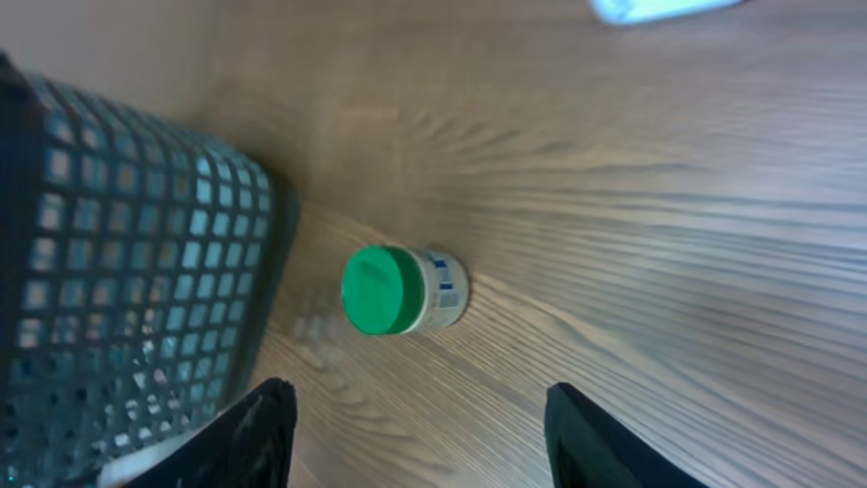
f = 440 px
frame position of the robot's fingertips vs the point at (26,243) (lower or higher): Lower.
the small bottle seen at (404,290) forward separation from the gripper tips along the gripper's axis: 0.190 metres.
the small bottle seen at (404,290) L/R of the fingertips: Left.
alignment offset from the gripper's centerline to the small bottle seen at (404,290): 0.019 metres left, 0.085 metres down.
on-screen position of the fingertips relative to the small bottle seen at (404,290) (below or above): Below.
